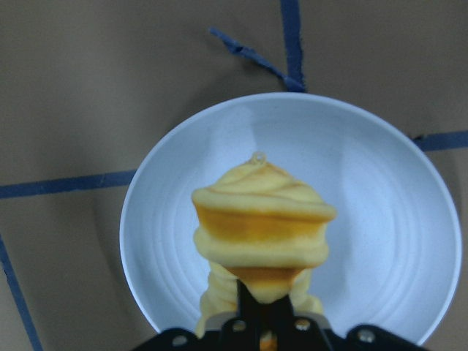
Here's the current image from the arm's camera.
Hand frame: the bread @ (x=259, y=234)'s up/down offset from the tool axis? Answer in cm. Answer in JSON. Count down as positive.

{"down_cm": -4.0}

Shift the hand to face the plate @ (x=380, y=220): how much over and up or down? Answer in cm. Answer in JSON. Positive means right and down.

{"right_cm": 7.8, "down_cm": -2.4}

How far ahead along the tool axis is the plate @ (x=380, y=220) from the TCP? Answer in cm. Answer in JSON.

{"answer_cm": 5.5}

